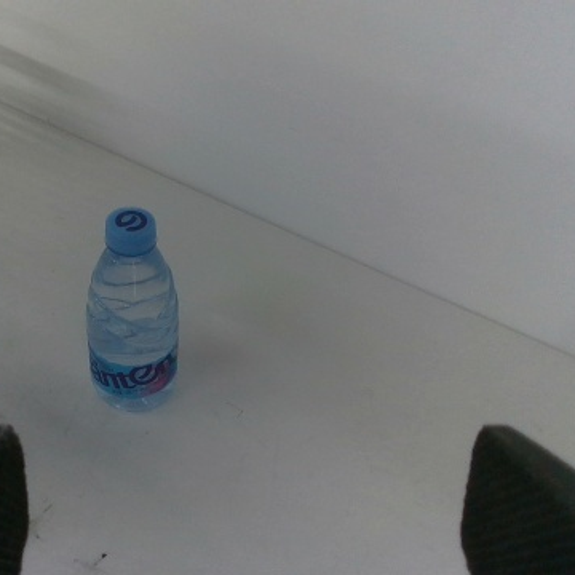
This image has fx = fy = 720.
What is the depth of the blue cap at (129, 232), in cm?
44.1
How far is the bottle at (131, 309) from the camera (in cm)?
49.1
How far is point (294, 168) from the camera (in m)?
0.654
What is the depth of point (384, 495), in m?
0.508
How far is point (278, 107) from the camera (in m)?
0.625
